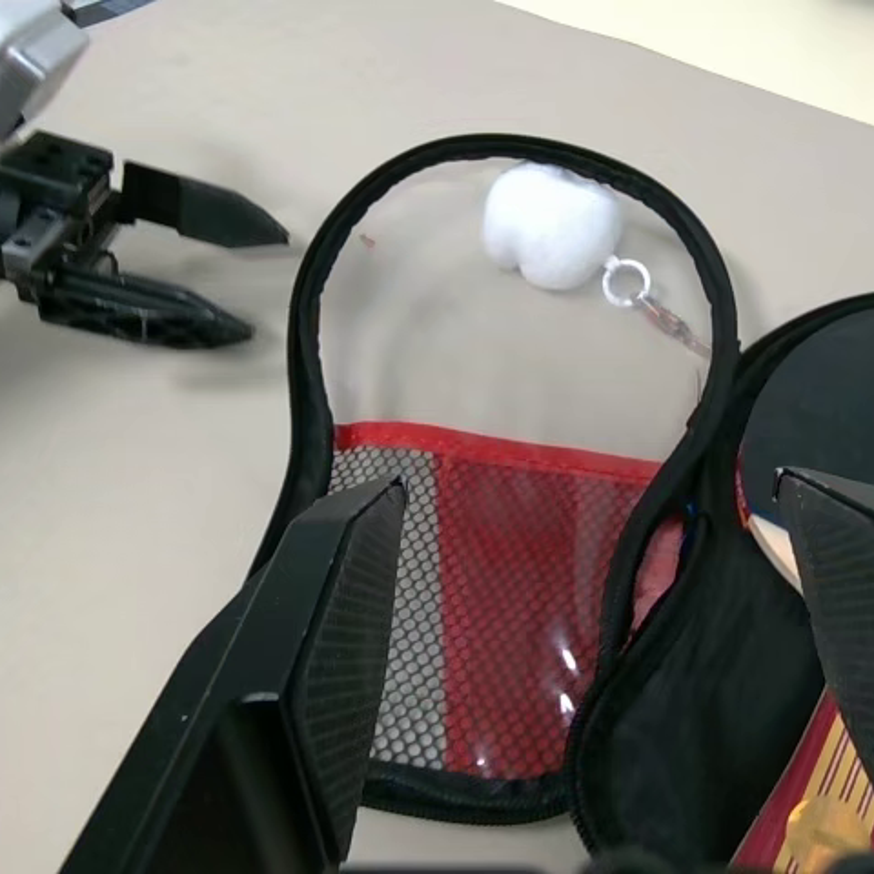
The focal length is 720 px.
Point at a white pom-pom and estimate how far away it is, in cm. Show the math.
Pixel: (554, 223)
Edge pixels: (486, 199), (611, 255)
Size in pixels = sqrt((611 - 486)^2 + (255 - 199)^2) = 137 px
Physical size ≈ 5.9 cm
Depth = focal length * physical size / size in pixels = 720 * 5.9 / 137 = 31.0 cm
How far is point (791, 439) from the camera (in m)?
0.262
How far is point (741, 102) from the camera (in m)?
0.403
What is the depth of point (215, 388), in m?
0.293
